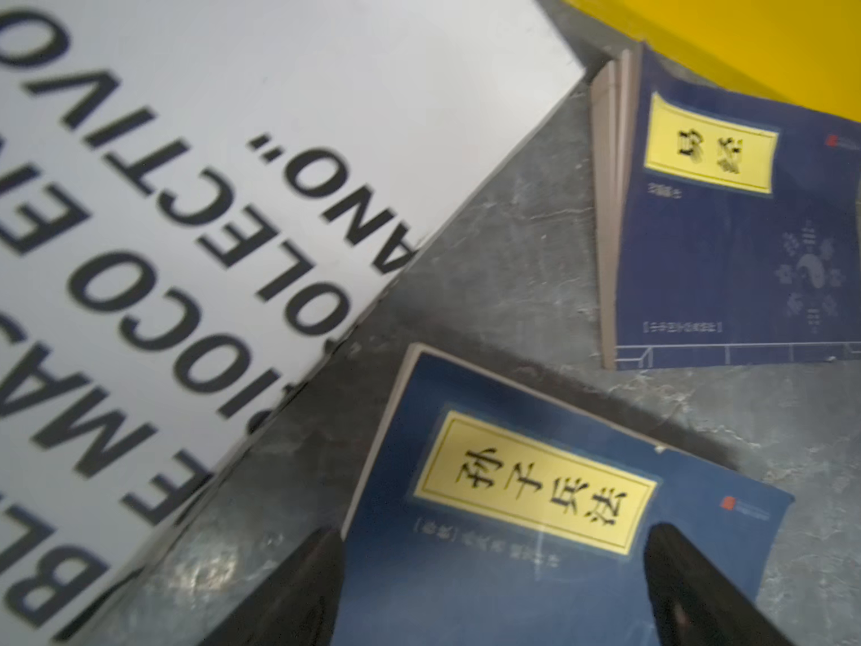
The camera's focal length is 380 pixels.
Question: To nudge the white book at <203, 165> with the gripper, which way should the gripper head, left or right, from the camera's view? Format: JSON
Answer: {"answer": "left"}

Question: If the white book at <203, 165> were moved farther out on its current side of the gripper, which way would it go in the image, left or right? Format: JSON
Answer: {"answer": "left"}

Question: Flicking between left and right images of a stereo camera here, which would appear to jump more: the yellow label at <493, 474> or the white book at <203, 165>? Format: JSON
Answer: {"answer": "the white book"}

